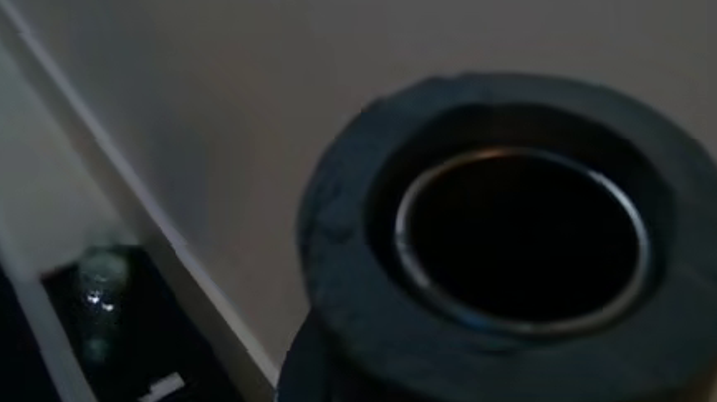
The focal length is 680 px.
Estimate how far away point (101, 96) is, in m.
0.95
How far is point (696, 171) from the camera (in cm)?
7.1
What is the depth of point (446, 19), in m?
0.47
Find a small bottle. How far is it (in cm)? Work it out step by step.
Location: (101, 265)
Endpoints: (77, 298), (122, 303)
Size in the image = sqrt((122 - 77)^2 + (303 - 298)^2) = 45 px
Actual size: about 5.4 cm
Depth = focal length * actual size / size in the image = 680 * 5.4 / 45 = 81.6 cm
